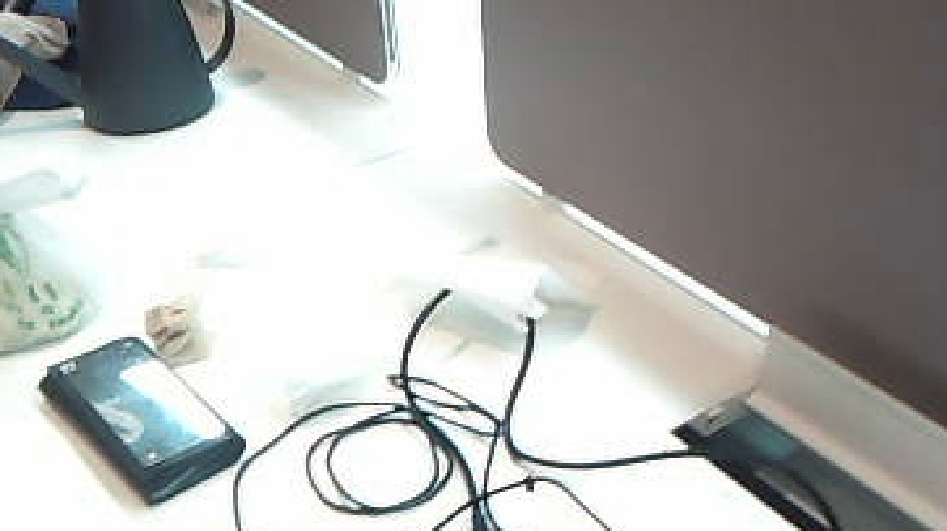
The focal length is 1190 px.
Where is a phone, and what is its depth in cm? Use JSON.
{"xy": [163, 440], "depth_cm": 84.8}
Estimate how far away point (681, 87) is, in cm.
92.3
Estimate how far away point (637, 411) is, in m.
0.887
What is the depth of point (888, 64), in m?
0.749
